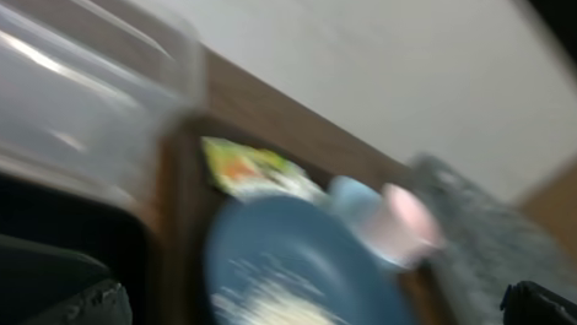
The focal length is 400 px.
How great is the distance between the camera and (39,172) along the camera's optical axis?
276 millimetres

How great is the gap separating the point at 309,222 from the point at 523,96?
0.67 metres

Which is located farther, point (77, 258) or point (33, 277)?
point (77, 258)

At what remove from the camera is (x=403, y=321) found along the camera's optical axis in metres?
0.35

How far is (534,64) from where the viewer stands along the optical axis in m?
0.75

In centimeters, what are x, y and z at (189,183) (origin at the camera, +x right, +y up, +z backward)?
(-8.8, -1.9, -36.4)

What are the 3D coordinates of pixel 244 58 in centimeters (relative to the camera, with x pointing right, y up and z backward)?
(-6.7, 16.3, -62.9)

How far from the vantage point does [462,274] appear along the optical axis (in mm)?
490

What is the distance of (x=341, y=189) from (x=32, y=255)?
1.014 feet

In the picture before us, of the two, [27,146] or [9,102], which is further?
[27,146]

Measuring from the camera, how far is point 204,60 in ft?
1.87

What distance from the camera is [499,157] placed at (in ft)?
3.02

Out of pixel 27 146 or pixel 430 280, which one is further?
pixel 430 280

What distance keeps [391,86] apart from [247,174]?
42.0 centimetres

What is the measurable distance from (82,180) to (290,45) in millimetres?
417

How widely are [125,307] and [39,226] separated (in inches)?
6.98

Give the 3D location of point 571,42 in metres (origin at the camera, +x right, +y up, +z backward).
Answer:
(0.552, 0.235, -0.733)

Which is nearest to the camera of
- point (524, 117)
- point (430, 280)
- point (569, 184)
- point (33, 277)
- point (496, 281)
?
point (33, 277)

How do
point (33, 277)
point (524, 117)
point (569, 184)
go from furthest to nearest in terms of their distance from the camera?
point (569, 184)
point (524, 117)
point (33, 277)

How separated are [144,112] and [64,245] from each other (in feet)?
0.31

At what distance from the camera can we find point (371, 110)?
748 millimetres

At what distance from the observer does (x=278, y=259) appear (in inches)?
14.32

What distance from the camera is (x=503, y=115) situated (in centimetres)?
83.0
